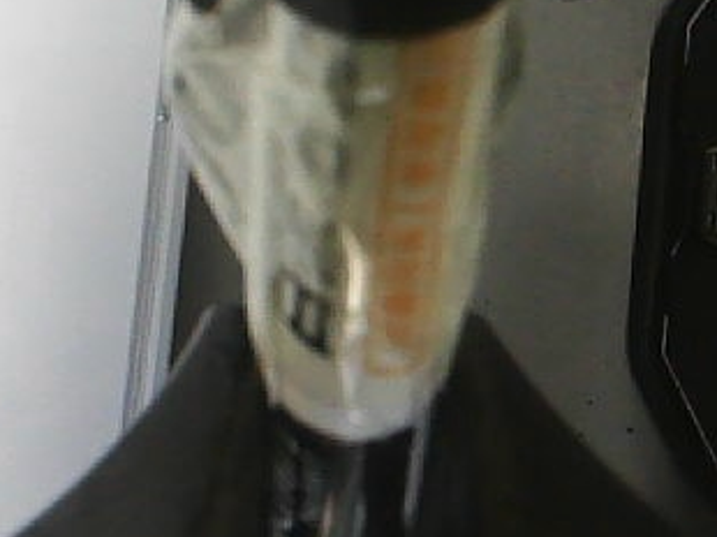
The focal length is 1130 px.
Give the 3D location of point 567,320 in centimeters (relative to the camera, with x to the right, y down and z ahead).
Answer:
(18.6, 4.5, 102.3)

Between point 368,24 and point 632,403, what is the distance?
0.987m

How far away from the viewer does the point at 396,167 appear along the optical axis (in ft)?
0.276

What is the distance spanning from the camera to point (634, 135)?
1005mm

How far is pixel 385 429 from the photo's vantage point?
0.104 metres

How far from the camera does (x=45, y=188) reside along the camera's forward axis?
0.357 meters

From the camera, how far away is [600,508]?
0.083 meters

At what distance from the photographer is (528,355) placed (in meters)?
1.029

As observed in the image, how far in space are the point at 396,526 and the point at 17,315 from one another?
263 millimetres

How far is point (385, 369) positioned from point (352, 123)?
0.085 ft

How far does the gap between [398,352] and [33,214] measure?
27.8 centimetres

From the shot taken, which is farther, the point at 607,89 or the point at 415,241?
the point at 607,89

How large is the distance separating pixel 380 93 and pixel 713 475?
35.67 inches

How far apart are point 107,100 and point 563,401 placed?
72.6 cm

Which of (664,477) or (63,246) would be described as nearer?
(63,246)

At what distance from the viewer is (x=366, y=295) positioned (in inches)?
3.68

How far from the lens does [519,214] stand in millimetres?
1022

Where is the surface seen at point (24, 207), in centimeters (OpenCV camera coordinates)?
(-10.3, -1.9, 35.1)

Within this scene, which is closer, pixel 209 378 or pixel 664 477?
pixel 209 378

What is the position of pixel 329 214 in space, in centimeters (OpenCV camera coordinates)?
(-0.2, -0.4, 8.9)

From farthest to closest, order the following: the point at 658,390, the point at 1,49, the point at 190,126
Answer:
1. the point at 658,390
2. the point at 1,49
3. the point at 190,126

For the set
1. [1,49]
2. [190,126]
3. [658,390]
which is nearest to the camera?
[190,126]

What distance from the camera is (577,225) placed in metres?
1.017
